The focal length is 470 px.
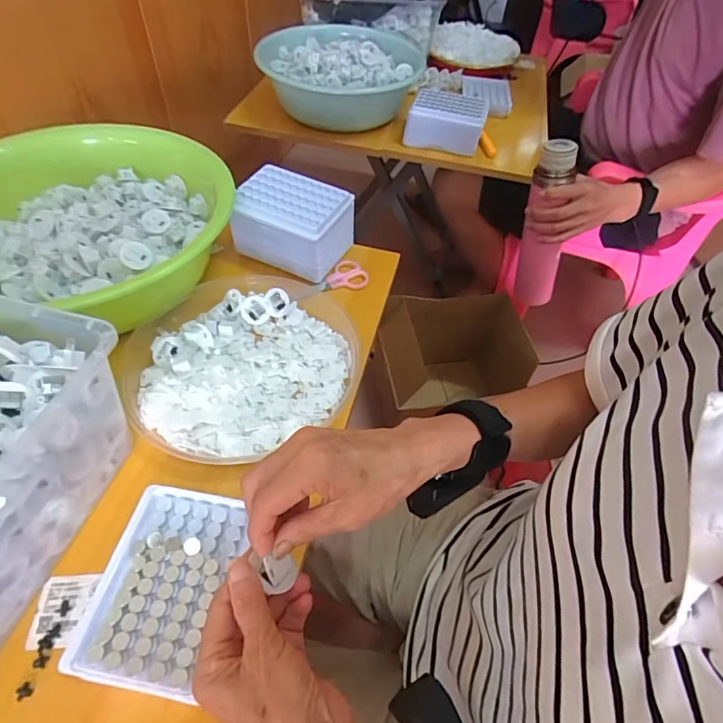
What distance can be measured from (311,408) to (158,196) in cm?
36.7

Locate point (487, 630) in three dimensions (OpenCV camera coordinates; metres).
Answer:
(0.080, 0.170, 0.298)

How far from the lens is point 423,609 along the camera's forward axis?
1.340 ft

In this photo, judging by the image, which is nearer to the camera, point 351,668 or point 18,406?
point 18,406

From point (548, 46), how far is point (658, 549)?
2275 mm

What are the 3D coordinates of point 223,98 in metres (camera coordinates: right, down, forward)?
(-0.411, -0.782, 1.377)

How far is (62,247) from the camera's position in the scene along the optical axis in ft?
1.666

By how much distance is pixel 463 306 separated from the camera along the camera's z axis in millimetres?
982

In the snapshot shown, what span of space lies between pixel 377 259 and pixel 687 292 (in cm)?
42.2

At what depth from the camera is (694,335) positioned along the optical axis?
23.8 centimetres

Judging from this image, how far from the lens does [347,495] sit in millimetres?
285

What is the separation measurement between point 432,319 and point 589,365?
2.187 feet

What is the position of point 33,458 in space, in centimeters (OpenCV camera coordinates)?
(-21.7, 6.4, 31.4)

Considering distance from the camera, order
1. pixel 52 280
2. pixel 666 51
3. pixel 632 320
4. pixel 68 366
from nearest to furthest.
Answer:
pixel 632 320 → pixel 68 366 → pixel 52 280 → pixel 666 51

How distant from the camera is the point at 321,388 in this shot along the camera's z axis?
484 mm

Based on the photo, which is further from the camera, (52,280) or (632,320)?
(52,280)

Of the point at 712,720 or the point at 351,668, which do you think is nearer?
the point at 712,720

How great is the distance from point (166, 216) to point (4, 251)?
171 millimetres

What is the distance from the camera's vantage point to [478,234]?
1.032 m

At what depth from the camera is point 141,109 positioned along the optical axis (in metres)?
1.160

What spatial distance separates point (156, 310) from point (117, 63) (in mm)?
795

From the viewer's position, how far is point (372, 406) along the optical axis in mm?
934

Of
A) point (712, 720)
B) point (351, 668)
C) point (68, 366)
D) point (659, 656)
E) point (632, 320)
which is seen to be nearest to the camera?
point (712, 720)
